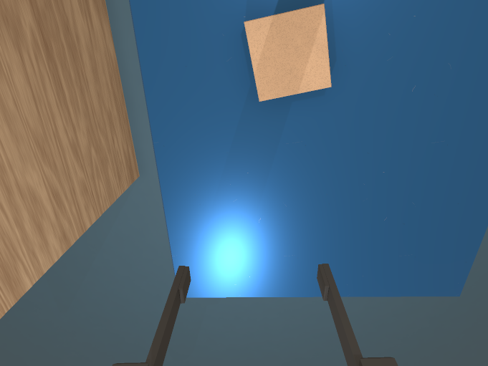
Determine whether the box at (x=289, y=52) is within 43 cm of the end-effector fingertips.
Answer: Yep
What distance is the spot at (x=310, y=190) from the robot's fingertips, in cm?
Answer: 28.2 cm
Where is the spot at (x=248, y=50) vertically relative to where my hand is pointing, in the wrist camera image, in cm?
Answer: Up 12.4 cm
